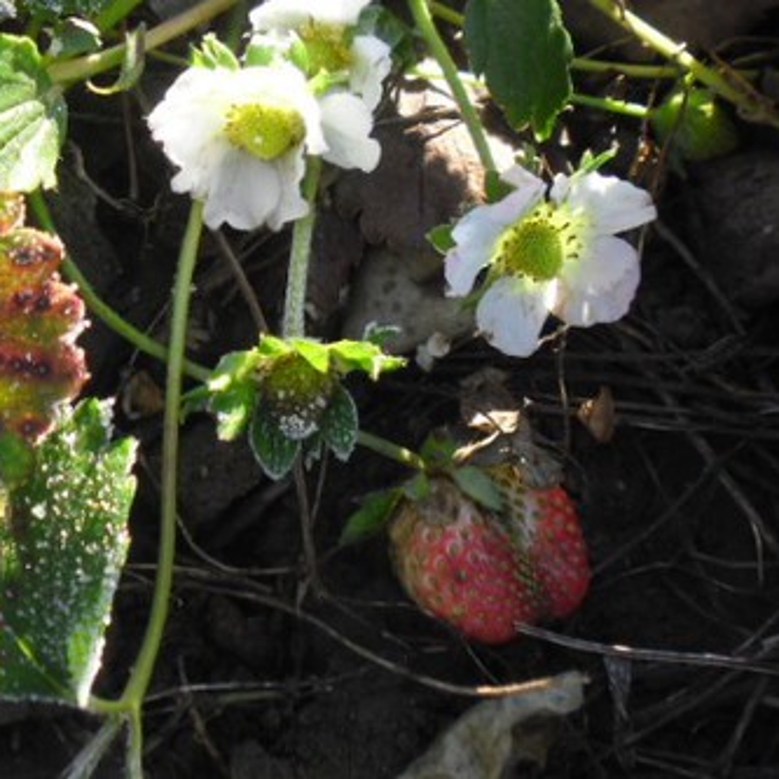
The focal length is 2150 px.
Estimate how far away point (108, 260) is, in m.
0.271
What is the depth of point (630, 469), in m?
0.267
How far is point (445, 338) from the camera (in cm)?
26.5
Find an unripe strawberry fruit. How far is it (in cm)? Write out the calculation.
Position in the image: (492, 557)
Opposite edges: (391, 550), (588, 564)
Size in the image = sqrt((588 - 391)^2 + (564 - 550)^2) = 197 px
Physical size ≈ 2.3 cm
Depth = focal length * physical size / size in the image = 2150 * 2.3 / 197 = 25.1 cm
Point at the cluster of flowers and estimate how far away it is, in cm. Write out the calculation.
Position in the image: (335, 125)
Opposite edges: (195, 59), (630, 298)
Size in the image = sqrt((630 - 195)^2 + (298 - 59)^2) = 496 px
Physical size ≈ 5.6 cm
Depth = focal length * physical size / size in the image = 2150 * 5.6 / 496 = 24.3 cm
